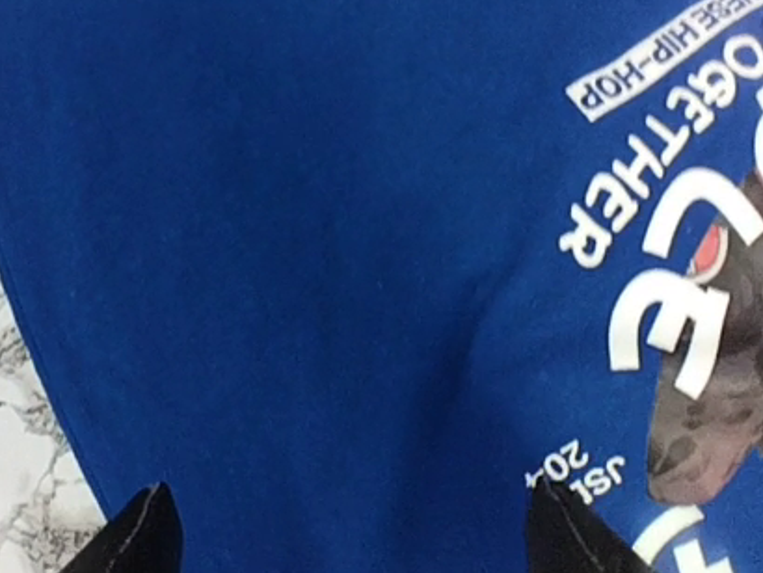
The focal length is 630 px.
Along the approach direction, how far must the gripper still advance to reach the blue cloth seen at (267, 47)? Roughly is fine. 0.13 m
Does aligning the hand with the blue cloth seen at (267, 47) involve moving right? nope
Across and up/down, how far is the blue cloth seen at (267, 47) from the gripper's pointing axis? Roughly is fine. 0.03 m to the left and 0.05 m up
